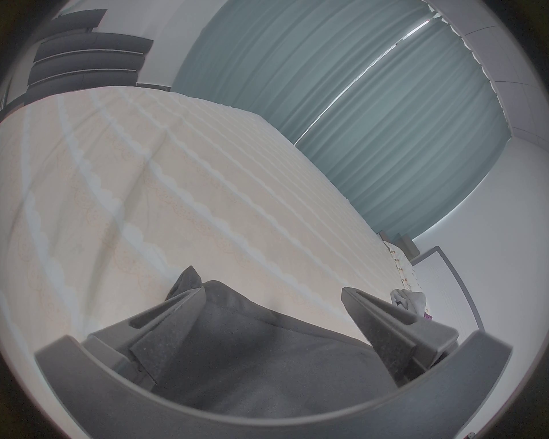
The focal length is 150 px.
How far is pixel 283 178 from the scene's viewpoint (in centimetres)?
41.7

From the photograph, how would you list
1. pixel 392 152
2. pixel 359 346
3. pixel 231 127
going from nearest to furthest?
pixel 359 346
pixel 231 127
pixel 392 152

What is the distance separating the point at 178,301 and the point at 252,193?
21.6 centimetres

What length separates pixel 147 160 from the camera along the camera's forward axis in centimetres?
14.9

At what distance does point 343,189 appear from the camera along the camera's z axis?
1.351 m

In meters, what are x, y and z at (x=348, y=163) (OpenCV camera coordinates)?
(0.668, -0.508, 1.219)

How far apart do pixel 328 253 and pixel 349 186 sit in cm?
124.0

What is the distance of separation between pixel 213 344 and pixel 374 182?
1589 millimetres

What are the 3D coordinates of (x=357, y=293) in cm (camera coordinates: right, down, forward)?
(5.1, 4.5, 7.8)

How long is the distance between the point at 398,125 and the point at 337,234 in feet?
4.344

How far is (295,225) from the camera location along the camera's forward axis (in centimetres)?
29.2

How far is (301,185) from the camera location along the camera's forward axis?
483 millimetres

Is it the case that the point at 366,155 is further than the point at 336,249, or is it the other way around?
the point at 366,155

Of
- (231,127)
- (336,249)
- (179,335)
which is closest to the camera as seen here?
(179,335)

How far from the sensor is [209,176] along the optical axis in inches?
8.42

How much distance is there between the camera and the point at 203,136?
27.4 cm

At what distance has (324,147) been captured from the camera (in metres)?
1.203

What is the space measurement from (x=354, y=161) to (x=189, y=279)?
1.462 metres

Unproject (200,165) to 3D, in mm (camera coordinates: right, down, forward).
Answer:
(-117, -86, 214)

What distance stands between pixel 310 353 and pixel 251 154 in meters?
0.423

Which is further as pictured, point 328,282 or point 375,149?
point 375,149

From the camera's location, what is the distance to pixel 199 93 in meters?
1.234

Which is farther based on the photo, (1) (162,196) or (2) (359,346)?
(2) (359,346)
